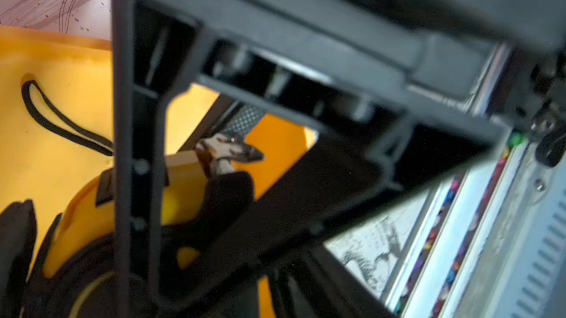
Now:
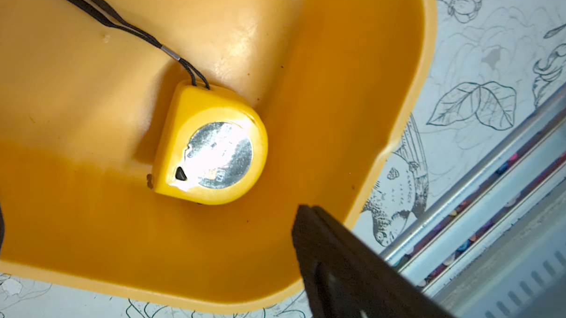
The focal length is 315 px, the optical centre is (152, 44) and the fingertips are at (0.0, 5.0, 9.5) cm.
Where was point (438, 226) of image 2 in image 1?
[419, 261]
